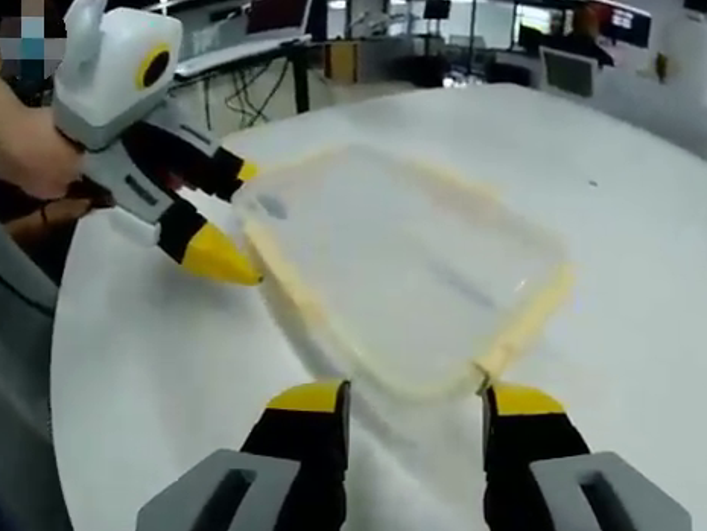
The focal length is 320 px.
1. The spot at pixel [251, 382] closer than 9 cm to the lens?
No
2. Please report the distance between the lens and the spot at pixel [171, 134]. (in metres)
0.176 m
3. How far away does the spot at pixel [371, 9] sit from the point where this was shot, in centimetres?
411.4 cm
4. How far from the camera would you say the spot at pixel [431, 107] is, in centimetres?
56.4 cm
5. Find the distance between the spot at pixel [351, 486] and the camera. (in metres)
0.122 m
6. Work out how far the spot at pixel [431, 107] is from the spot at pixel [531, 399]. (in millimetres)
603 mm
